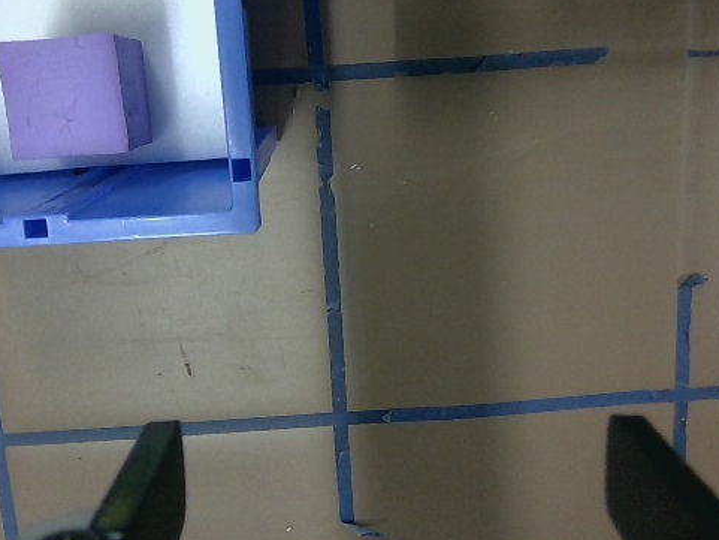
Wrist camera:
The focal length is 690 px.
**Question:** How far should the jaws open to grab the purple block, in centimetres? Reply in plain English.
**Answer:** My estimate is 7.2 cm.

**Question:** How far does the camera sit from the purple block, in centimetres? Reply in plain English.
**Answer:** It's about 34.8 cm away.

